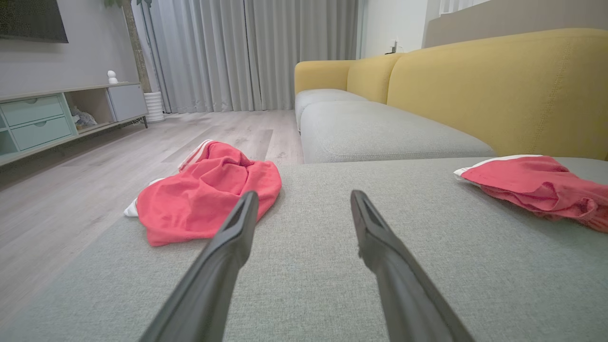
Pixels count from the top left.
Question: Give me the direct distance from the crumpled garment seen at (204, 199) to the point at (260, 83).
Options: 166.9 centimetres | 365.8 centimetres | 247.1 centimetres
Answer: 365.8 centimetres

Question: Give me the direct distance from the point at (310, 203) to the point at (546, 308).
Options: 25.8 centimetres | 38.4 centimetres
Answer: 25.8 centimetres

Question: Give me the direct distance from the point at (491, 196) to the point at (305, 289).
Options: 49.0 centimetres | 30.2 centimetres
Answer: 30.2 centimetres

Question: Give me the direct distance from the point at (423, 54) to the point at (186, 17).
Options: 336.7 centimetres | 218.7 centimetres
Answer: 336.7 centimetres

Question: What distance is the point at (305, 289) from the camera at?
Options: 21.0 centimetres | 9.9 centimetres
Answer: 21.0 centimetres

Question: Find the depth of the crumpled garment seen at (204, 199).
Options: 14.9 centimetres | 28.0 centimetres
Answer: 28.0 centimetres

